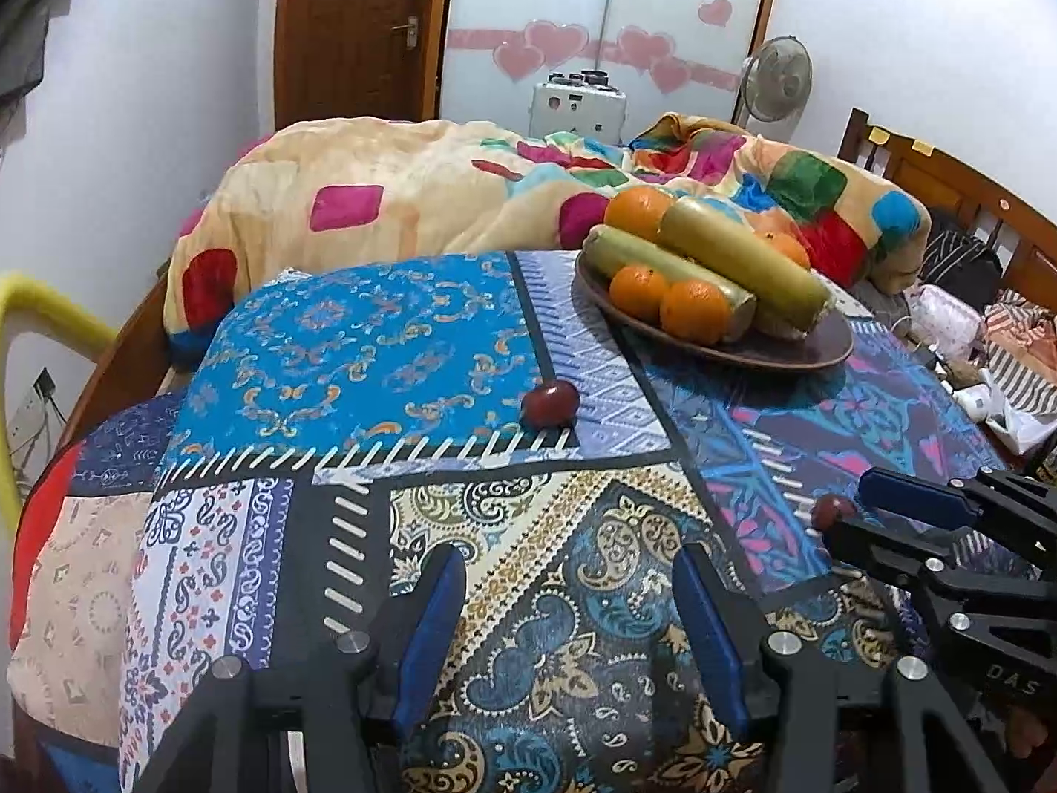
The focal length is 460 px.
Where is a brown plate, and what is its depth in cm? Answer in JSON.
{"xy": [827, 346], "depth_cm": 25.7}
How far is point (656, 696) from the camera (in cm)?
11.7
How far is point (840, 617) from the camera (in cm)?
13.8
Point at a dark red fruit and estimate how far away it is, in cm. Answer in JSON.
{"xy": [551, 406], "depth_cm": 19.1}
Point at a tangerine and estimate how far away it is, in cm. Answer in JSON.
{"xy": [695, 312], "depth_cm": 21.5}
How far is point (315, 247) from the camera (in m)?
0.446
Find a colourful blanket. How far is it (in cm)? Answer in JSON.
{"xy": [328, 195], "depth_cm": 46.1}
